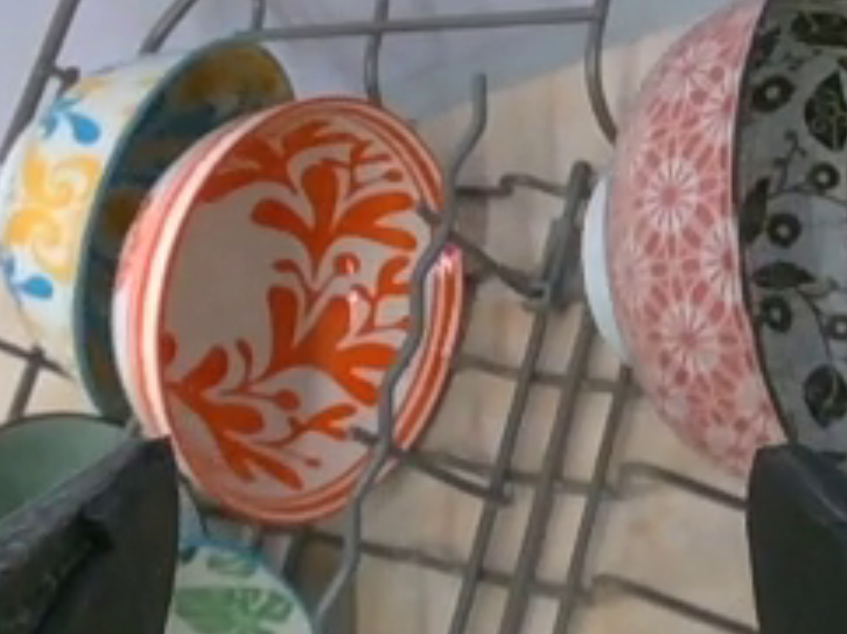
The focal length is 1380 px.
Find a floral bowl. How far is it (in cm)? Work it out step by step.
Pixel: (85, 166)
Endpoints: (38, 341), (185, 54)
Size in the image = √((185 − 38)² + (341 − 54)²) = 322 px
True size ≈ 8.7 cm
Depth = focal length × true size ÷ size in the image = 1380 × 8.7 ÷ 322 = 37.3 cm
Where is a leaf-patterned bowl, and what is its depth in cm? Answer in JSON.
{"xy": [239, 632], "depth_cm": 36.5}
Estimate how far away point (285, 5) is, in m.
0.467
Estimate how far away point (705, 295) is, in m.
0.243
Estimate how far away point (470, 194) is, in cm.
43.5
